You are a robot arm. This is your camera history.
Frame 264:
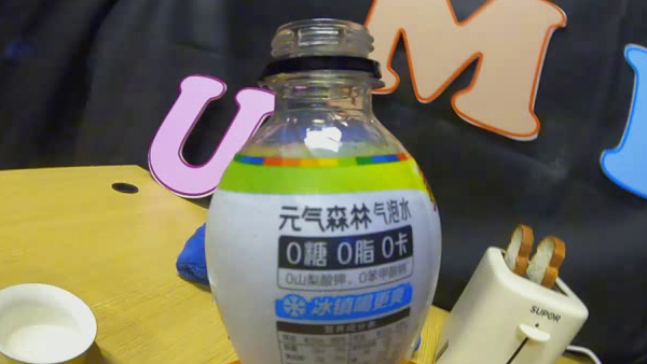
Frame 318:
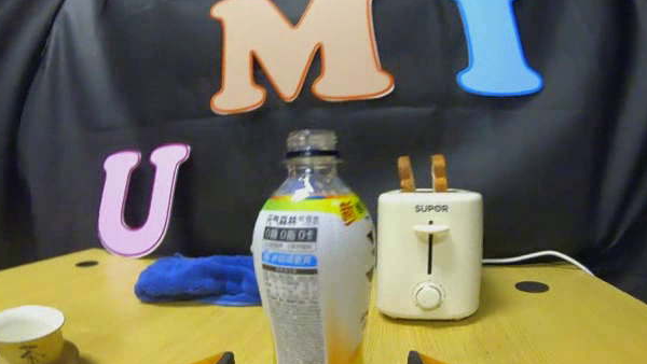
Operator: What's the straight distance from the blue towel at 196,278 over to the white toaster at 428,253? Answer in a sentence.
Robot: My estimate is 31.7 centimeters.
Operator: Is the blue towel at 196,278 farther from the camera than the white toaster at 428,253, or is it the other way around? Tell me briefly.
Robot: The blue towel, by depth.
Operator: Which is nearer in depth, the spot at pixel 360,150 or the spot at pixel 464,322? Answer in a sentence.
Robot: The spot at pixel 464,322 is in front.
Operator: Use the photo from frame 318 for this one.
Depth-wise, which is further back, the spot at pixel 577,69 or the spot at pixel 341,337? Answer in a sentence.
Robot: That would be the spot at pixel 577,69.
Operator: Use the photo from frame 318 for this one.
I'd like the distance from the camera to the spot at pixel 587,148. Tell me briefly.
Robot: 49.3 centimeters, roughly.
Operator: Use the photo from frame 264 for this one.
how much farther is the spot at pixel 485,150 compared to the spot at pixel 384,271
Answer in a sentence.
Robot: The spot at pixel 485,150 is 48.0 centimeters farther back.
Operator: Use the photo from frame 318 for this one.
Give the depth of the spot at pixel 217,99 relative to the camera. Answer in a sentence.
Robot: It's about 75.6 centimeters away.
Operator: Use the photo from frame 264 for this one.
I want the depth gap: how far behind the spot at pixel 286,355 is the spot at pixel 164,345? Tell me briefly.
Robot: 20.5 centimeters.
